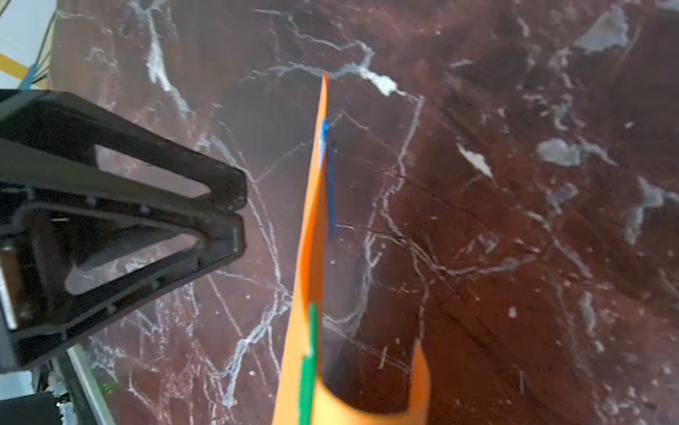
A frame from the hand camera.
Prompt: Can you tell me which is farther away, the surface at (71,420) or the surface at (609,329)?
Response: The surface at (71,420).

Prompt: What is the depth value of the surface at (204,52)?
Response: Around 29.7 centimetres.

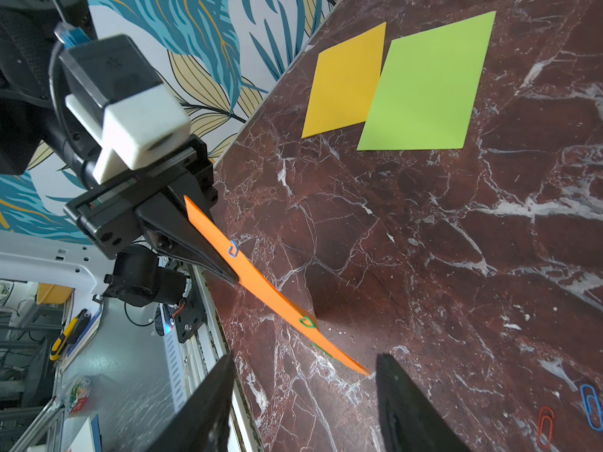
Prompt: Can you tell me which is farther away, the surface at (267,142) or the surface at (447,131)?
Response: The surface at (267,142).

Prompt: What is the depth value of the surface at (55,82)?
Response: Around 14.4 centimetres.

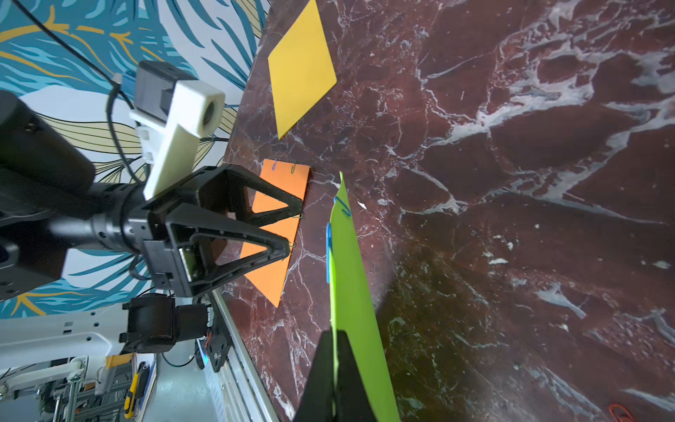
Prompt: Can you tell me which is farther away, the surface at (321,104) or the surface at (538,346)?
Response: The surface at (321,104).

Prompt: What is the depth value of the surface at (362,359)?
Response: Around 11.1 centimetres.

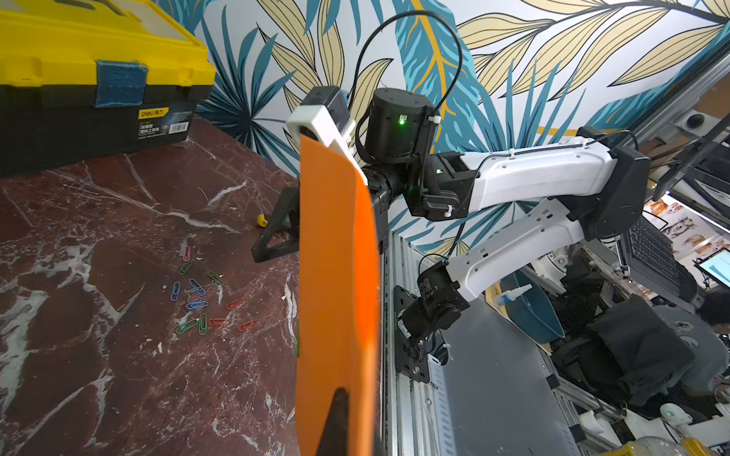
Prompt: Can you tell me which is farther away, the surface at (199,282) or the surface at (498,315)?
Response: The surface at (498,315).

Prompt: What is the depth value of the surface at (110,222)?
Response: Around 36.8 centimetres.

